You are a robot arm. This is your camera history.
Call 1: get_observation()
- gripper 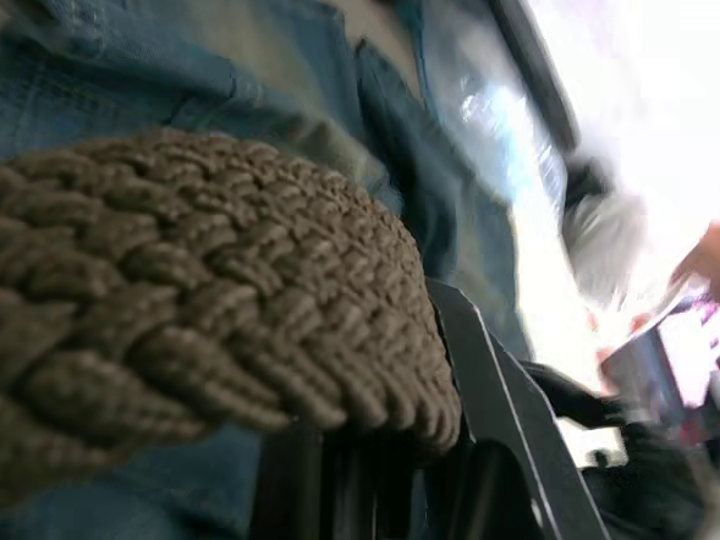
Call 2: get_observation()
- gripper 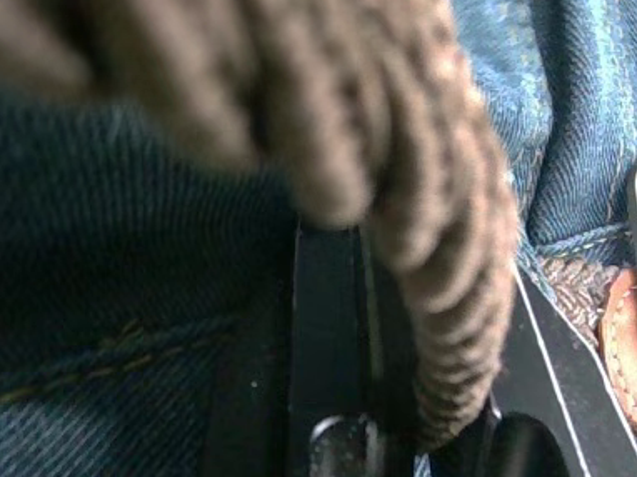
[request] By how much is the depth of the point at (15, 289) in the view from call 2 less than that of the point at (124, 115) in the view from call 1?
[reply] 12.4 centimeters
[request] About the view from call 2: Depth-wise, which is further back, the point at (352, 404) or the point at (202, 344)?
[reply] the point at (202, 344)
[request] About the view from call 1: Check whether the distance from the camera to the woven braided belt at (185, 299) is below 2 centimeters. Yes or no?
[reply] no
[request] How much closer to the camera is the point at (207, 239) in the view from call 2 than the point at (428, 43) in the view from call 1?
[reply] 41.5 centimeters
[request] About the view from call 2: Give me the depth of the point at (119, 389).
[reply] 8.1 centimeters
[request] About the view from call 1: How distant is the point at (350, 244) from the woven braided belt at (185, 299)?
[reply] 2.2 centimeters
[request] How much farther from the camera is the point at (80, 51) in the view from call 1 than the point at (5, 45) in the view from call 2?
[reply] 13.7 centimeters
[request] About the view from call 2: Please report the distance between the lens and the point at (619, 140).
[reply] 10.9 centimeters
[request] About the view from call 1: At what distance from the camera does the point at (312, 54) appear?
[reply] 32.8 centimeters
